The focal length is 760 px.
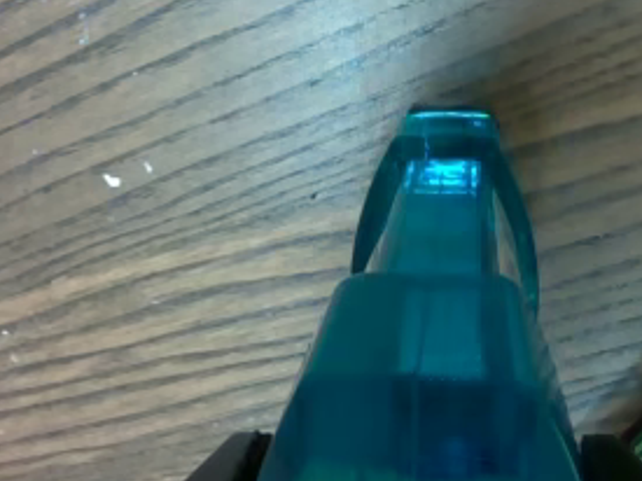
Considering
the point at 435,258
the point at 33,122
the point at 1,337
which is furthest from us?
the point at 1,337

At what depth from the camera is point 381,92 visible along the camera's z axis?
18.4cm

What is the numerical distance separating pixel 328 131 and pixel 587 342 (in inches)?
3.46

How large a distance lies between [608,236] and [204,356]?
4.54 inches

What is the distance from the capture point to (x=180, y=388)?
0.742ft

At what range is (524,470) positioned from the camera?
72 mm

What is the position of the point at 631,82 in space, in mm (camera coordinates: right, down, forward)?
(74, -37, 170)

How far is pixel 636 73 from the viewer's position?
16.9 cm

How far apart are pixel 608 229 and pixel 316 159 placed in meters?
0.076

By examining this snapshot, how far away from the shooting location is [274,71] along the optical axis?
18.7 centimetres

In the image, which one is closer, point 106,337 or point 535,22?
point 535,22

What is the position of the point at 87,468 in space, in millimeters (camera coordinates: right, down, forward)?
(-69, 68, 243)

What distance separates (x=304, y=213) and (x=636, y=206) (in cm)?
8.4

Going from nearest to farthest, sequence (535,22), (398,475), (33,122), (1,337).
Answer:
1. (398,475)
2. (535,22)
3. (33,122)
4. (1,337)

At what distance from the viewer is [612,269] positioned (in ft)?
0.615

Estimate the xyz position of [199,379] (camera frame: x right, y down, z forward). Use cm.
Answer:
(-3.3, 3.9, 22.4)

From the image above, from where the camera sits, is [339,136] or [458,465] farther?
[339,136]

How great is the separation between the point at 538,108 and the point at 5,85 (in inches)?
5.32

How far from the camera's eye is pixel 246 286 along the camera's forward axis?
0.210m

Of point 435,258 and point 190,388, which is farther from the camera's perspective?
point 190,388

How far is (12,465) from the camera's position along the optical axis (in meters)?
0.248

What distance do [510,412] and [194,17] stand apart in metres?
0.141

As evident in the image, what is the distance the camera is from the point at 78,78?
199 mm
